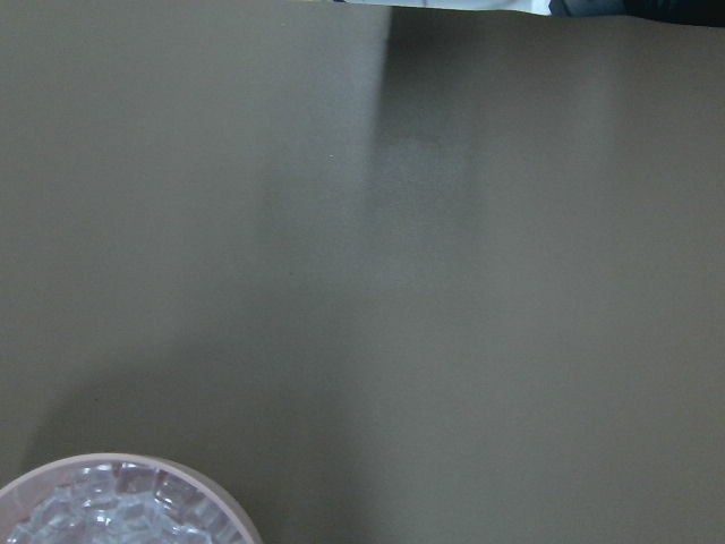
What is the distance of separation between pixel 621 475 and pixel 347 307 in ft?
0.761

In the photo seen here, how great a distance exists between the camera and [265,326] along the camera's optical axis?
1.311 feet

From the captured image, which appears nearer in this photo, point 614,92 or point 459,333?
point 459,333

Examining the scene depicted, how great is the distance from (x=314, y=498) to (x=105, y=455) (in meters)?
0.150

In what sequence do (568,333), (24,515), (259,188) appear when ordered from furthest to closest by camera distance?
(259,188) → (568,333) → (24,515)

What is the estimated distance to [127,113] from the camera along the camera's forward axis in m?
0.432

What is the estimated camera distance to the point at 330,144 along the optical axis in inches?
16.66

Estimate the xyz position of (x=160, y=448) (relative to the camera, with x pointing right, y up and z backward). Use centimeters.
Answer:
(-15.0, -13.1, -38.6)

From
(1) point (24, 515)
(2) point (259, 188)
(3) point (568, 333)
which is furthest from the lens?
(2) point (259, 188)

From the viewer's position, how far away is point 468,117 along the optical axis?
0.424 metres

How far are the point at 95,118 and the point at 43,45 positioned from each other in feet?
0.278

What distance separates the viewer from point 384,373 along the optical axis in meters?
0.391

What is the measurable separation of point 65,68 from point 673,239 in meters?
0.514

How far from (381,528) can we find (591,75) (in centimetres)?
38.9

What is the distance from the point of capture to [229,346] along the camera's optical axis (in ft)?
1.305

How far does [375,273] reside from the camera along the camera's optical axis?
40.4 cm

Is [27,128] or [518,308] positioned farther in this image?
[27,128]

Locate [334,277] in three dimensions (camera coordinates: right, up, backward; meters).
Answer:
(-0.023, -0.005, -0.405)

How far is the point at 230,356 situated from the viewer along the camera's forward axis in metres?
0.396

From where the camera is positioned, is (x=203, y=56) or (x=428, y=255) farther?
(x=203, y=56)

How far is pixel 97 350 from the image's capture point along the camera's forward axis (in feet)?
1.312

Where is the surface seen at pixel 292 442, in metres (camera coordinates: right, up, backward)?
(-0.052, -0.126, -0.385)

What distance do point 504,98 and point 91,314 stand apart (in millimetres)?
370
